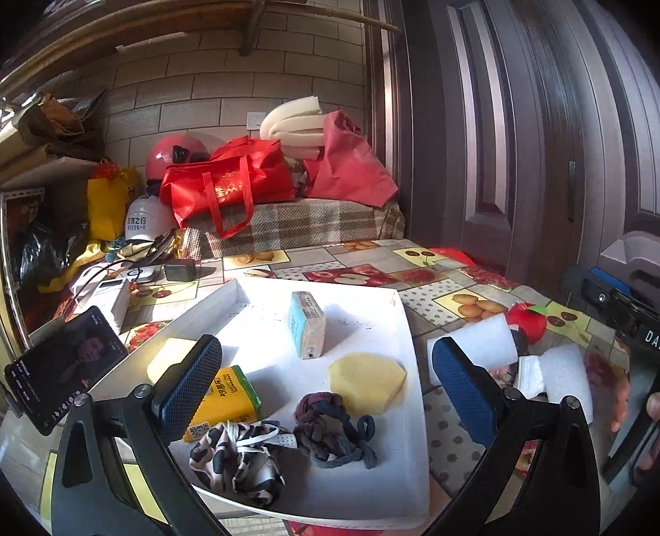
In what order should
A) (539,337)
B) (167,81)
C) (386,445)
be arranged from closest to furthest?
(386,445) → (539,337) → (167,81)

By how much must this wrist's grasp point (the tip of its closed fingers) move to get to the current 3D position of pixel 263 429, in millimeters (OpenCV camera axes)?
(-38, 63, 1)

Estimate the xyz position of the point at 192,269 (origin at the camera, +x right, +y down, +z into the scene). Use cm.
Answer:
(-28.1, -0.2, 48.3)

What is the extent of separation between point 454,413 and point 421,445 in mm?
84

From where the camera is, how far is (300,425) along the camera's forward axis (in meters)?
0.150

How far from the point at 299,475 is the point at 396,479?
66mm

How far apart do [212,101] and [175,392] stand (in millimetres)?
1156

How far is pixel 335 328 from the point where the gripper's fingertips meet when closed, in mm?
197

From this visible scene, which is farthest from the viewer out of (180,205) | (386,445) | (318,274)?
(180,205)

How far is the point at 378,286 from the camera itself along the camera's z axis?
0.460 meters

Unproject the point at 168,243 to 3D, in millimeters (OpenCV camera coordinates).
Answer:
(-505, -87, 696)

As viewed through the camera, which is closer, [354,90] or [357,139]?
[357,139]

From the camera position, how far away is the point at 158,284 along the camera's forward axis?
0.449 m

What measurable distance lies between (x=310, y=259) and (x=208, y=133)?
756mm

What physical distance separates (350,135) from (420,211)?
384mm

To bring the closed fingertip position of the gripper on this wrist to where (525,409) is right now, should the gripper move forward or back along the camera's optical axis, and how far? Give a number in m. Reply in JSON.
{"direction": "back", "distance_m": 0.076}

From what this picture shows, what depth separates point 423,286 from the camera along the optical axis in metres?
0.459

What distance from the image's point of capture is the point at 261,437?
12.5 centimetres

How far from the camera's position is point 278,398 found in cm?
20.4

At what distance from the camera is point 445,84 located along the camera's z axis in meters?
0.768

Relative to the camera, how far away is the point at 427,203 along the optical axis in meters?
0.906

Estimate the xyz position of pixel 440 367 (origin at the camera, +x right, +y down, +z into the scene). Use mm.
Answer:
(50, 42, 98)

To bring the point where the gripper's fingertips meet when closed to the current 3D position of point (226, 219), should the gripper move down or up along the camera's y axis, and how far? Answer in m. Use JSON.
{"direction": "up", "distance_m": 0.181}

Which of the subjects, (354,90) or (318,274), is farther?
(354,90)

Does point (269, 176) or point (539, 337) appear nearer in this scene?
point (539, 337)

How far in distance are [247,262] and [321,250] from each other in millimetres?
191

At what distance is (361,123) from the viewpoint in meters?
1.097
